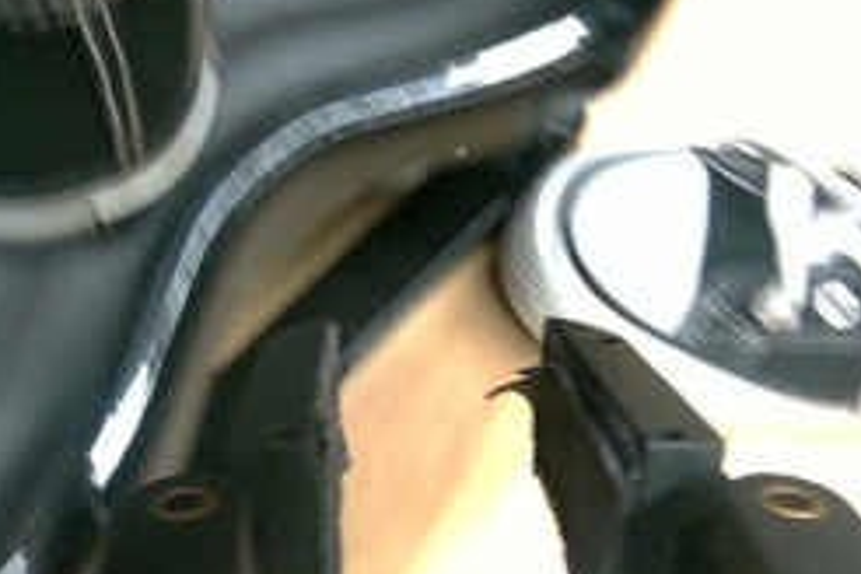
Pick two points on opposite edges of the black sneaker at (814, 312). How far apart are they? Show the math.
True size ≈ 6.8 cm
Edges: (811, 396), (820, 165)
Apparent size = √((820 - 811)² + (396 - 165)²) = 231 px
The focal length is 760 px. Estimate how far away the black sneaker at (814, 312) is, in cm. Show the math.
Distance from the camera = focal length · true size / apparent size = 760 · 6.8 / 231 = 22.4 cm
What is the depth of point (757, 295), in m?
0.215
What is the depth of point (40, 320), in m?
0.146
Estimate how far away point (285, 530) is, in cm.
8.2
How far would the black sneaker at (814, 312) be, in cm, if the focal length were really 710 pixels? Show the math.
Distance from the camera = focal length · true size / apparent size = 710 · 6.8 / 231 = 20.9 cm
